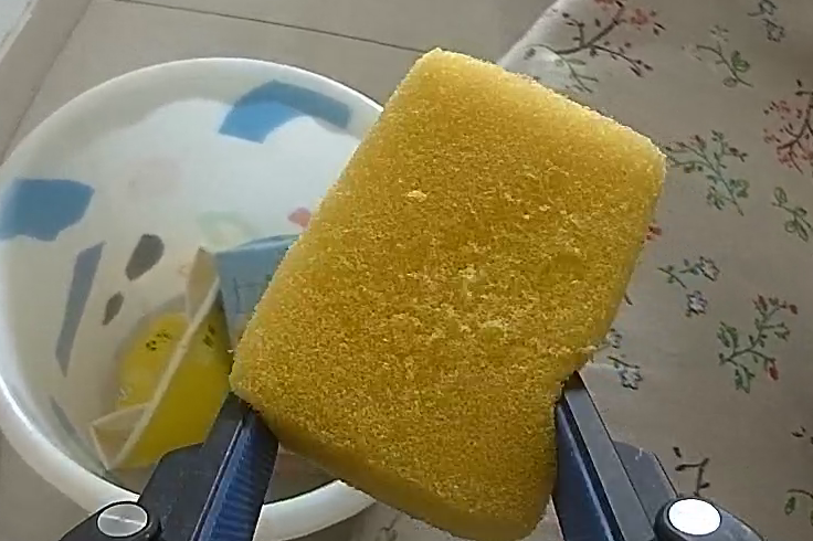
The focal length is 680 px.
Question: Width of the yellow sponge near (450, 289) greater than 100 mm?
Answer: no

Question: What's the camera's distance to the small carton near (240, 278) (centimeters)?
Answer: I'd say 31.8 cm.

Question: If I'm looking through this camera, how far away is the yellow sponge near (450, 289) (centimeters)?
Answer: Close to 10.8 cm.

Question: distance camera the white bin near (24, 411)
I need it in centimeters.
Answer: It's 18.0 cm away.

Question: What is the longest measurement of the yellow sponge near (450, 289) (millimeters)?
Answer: 78 mm, roughly.

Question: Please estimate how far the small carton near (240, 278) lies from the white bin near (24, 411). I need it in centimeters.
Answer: ~14.6 cm

